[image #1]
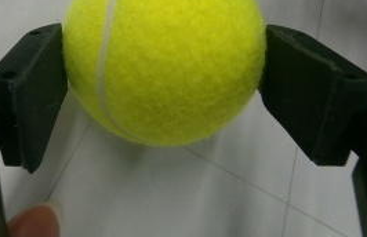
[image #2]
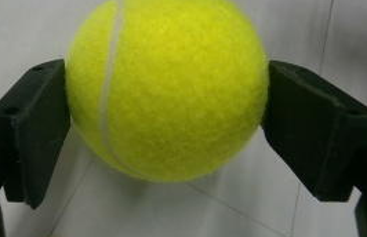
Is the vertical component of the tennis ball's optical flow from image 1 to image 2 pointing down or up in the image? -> Down
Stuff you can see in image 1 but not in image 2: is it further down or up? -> Down
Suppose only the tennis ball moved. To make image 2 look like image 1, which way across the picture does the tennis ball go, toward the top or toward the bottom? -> Toward the top
